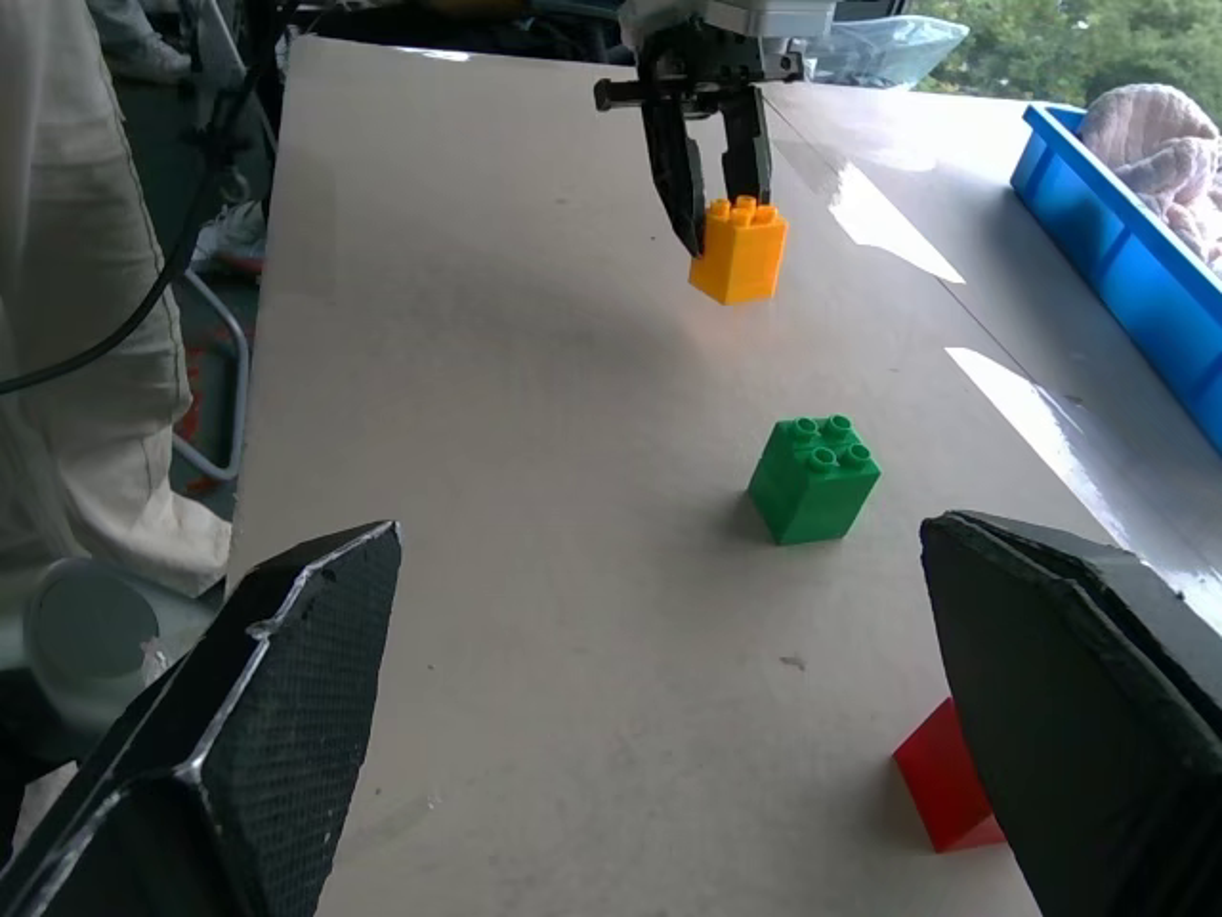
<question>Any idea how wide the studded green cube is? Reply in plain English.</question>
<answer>The physical width of the studded green cube comes out to 0.049 meters.</answer>
